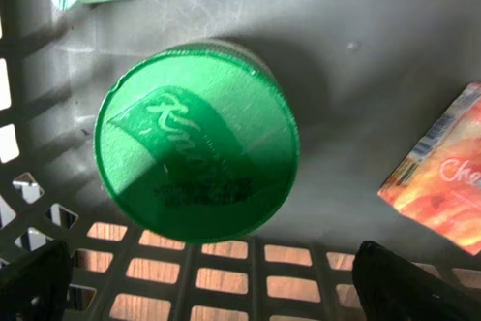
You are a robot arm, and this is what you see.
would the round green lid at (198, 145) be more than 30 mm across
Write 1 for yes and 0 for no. 1
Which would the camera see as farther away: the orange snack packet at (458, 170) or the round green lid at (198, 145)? the orange snack packet
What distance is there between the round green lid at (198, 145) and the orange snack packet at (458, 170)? 136 mm
